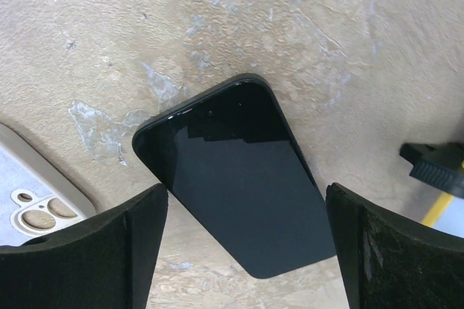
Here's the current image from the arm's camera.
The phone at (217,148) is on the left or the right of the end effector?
left
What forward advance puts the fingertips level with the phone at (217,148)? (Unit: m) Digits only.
0.007
